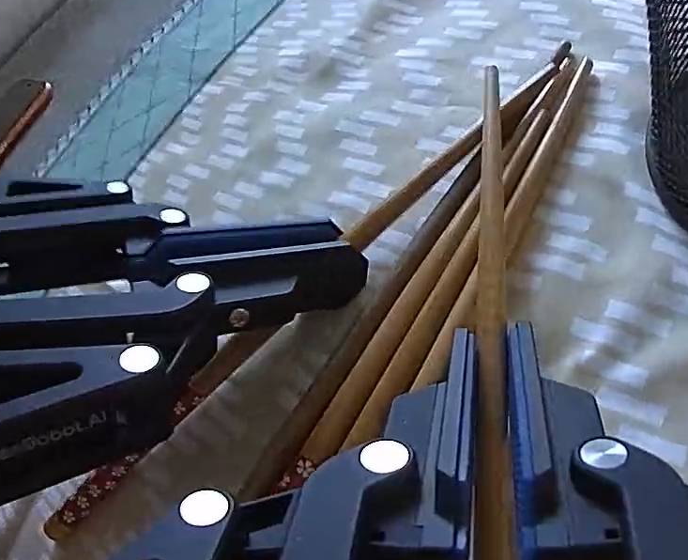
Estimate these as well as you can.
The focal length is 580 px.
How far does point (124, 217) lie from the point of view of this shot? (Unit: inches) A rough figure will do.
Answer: 6 in
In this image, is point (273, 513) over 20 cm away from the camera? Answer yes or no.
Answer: no
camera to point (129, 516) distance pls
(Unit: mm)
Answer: 156 mm
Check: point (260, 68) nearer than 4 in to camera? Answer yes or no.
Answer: no
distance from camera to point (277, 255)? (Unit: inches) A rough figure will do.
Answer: 6 in
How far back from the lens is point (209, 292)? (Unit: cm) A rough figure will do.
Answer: 13 cm
